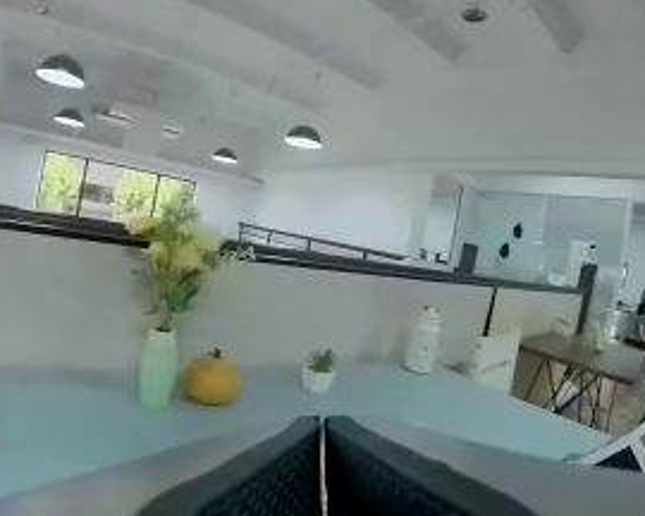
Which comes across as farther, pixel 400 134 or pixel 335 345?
pixel 400 134

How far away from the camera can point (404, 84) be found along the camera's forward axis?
477.0cm

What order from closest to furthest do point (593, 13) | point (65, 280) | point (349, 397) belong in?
1. point (65, 280)
2. point (349, 397)
3. point (593, 13)

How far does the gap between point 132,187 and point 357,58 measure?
379.5cm

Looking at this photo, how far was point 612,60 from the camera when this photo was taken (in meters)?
2.80

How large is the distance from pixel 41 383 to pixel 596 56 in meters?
4.71

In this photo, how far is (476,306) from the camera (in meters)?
1.33

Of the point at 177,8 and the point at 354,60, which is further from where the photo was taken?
the point at 354,60

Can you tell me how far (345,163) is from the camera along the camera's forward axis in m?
5.50

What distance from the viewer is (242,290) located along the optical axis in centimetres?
71.9

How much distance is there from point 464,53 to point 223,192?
13.354 ft

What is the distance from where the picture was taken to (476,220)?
5338 millimetres

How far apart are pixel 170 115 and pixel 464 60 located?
449.1 centimetres

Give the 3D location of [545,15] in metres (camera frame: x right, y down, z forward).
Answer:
(2.117, -2.257, 2.663)

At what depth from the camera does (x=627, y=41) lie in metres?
2.67

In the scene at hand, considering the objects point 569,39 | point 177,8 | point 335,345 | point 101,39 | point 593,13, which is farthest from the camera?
point 101,39

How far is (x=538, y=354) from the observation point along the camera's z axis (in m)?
1.56

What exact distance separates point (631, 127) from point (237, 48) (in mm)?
4737

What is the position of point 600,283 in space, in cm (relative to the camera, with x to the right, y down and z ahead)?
(363.2, 36.0, 405.1)

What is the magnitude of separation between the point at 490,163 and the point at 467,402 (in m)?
3.73

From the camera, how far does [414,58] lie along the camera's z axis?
428.8 cm

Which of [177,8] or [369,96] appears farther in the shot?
[369,96]

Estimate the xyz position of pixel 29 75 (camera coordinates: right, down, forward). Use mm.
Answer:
(-4323, -2666, 4037)
